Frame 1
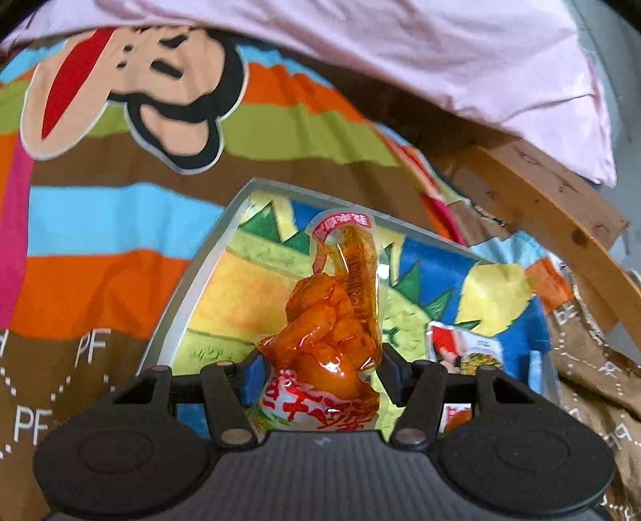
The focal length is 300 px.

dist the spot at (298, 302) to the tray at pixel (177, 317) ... 10.1 cm
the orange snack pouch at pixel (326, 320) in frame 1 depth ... 13.1 cm
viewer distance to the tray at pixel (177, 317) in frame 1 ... 18.7 cm
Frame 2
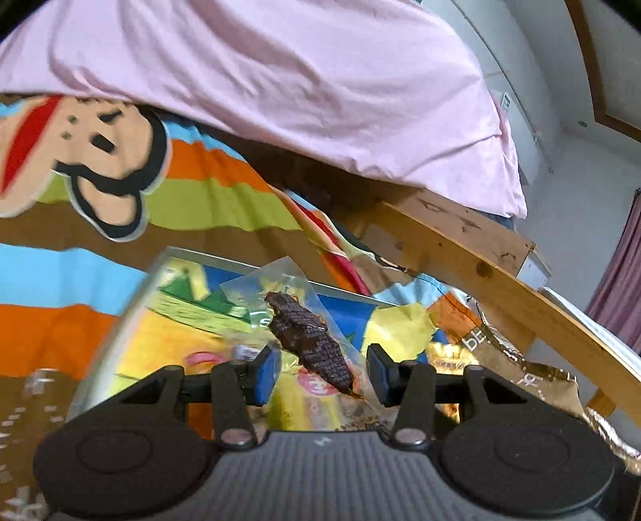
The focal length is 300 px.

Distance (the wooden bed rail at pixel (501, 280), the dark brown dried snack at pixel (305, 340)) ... 40.2 cm
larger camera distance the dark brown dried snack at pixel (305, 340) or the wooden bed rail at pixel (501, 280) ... the wooden bed rail
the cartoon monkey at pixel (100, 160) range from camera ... 28.5 cm
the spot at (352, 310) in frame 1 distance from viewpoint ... 13.8 cm
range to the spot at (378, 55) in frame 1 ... 36.8 cm
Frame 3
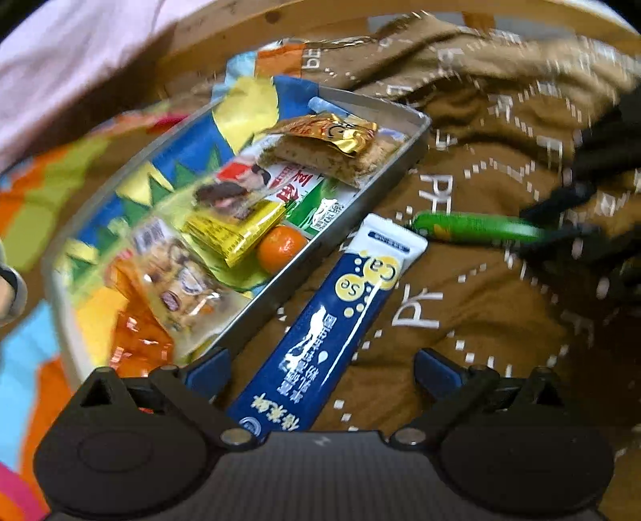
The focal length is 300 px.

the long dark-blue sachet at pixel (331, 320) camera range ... 16.0 cm
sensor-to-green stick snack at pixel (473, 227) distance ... 16.8 cm
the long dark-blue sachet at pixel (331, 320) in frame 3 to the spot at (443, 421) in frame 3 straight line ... 10.1 cm
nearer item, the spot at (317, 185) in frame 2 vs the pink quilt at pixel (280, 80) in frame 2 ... the pink quilt at pixel (280, 80) in frame 2
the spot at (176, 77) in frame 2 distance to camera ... 37.5 cm
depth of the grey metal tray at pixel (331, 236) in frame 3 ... 18.7 cm
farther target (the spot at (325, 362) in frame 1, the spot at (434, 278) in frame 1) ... the spot at (434, 278) in frame 1
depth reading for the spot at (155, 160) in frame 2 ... 34.8 cm
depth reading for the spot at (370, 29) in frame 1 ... 33.9 cm
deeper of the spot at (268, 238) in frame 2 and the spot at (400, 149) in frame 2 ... the spot at (400, 149) in frame 2
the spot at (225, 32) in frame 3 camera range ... 35.7 cm
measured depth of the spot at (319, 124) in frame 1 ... 33.5 cm
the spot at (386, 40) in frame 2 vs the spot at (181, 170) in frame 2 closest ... the spot at (181, 170) in frame 2
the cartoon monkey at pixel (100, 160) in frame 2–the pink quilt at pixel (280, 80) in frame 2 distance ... 32.9 cm
